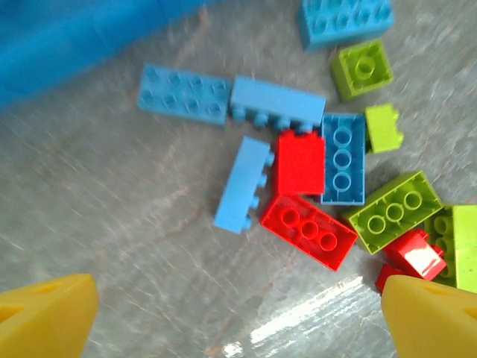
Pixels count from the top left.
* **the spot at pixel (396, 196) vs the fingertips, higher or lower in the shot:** higher
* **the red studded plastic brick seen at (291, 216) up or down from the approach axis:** down
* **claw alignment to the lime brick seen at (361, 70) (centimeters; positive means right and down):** 9, -5
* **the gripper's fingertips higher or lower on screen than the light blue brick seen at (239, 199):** lower
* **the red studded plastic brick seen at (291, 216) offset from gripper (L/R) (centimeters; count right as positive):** 4
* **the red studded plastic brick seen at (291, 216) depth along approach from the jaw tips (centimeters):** 11
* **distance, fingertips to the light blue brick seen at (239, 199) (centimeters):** 11
